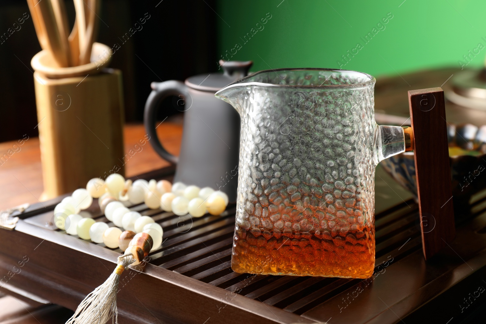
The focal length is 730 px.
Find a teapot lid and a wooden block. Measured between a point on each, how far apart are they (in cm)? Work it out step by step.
Teapot lid: pixel (219, 77), depth ≈ 46.3 cm
Wooden block: pixel (431, 169), depth ≈ 38.0 cm
Difference in the image plane ≈ 12.7 cm
Depth difference = 46.3 - 38.0 = 8.3 cm
Distance = sqrt(difference in the image plane^2 + depth difference^2) = sqrt(12.7^2 + 8.3^2) = 15.2 cm
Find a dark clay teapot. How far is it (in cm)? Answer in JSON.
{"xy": [202, 128], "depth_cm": 45.6}
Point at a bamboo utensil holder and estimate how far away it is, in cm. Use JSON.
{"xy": [77, 121], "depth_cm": 52.1}
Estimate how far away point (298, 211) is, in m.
0.35
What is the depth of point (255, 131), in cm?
35.7
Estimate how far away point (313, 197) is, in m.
0.35
